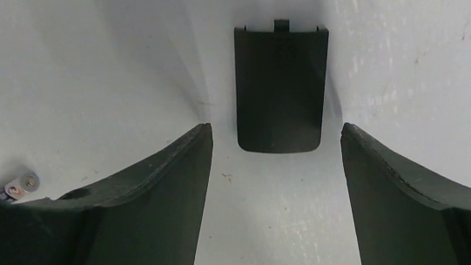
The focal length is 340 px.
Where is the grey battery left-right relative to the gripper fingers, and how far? left by 5 inches
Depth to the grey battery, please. 6 inches
